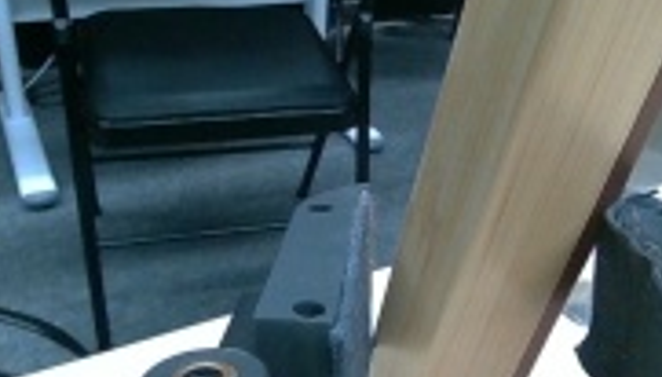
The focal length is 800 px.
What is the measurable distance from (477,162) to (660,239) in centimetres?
2.3

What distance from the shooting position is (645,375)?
8.4cm

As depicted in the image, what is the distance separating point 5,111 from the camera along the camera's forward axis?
184.0 centimetres

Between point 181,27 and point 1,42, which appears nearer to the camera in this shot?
point 181,27

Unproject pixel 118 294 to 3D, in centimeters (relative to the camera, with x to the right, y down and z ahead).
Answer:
(-37.0, 18.9, 144.9)

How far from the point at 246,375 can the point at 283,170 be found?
1.785 metres

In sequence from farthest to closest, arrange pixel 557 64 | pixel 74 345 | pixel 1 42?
1. pixel 1 42
2. pixel 74 345
3. pixel 557 64

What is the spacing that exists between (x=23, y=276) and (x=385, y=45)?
140.3 centimetres

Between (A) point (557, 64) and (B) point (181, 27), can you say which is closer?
(A) point (557, 64)

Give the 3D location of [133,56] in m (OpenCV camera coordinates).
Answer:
(-0.300, -0.203, 1.276)

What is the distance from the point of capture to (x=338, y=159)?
6.154 feet

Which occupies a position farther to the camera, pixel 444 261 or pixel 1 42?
pixel 1 42

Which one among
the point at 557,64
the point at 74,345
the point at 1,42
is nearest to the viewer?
the point at 557,64

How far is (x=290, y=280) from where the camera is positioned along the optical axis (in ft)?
0.285

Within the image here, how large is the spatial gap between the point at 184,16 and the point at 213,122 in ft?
1.133

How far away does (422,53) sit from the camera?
248.2 centimetres

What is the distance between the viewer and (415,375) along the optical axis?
0.109 metres

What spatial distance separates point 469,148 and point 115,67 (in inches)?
47.61

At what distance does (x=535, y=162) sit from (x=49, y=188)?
1.688 metres

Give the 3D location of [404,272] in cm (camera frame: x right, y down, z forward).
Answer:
(1.0, 1.2, 11.0)

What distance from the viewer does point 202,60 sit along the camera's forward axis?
1.281 meters

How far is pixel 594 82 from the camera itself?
3.16 inches

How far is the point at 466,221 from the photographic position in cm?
9.1
